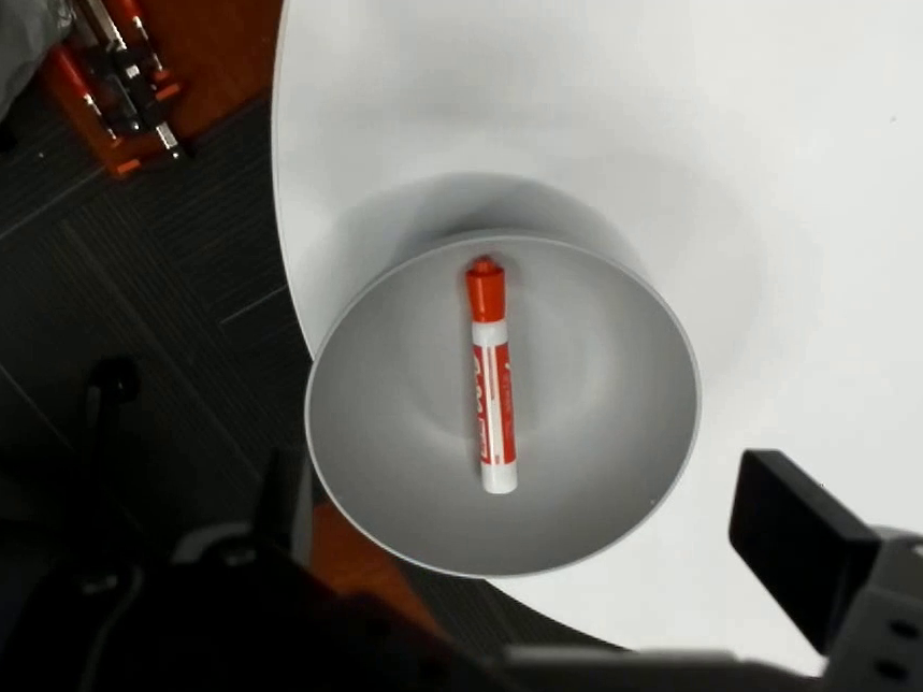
Q: need width of the bowl at <613, 463>
Reply in plain English.
A: Roughly 173 millimetres.
Q: Guess how far the marker at <495, 388> is from the lens. Reply in plain English.
A: About 388 millimetres from the camera.
Q: From where this photo was taken, how far away is the bowl at <613, 463>? Reply in plain English.
A: It's 397 millimetres away.
